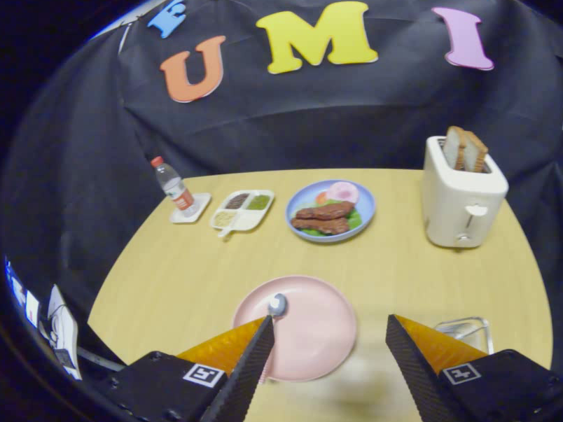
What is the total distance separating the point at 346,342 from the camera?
25.7 cm

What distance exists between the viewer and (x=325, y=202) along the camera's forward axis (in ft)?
1.681

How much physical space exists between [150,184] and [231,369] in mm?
1167

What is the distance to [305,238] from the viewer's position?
1.521 ft

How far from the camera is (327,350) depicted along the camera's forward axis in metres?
0.259

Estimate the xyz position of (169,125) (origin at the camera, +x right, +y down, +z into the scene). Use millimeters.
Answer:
(-509, -414, 810)

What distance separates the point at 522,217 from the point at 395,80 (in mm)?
830

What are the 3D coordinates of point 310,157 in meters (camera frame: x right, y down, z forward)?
(0.092, -0.207, 0.743)

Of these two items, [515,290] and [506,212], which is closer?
[515,290]

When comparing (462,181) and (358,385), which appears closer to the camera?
(358,385)

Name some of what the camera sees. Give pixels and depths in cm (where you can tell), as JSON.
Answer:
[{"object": "spoon", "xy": [276, 306], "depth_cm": 33.2}, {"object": "pink plate", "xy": [309, 335], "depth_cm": 28.8}, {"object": "wire cutlery holder", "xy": [465, 329]}]

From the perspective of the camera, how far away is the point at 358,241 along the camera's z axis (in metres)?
0.421

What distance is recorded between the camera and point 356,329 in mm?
278

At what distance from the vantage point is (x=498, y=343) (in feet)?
0.496

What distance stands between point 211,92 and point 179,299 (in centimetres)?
73.9

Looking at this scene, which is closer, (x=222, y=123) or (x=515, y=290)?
(x=515, y=290)

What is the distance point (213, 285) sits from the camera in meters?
0.421

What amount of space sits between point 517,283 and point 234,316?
0.514 m
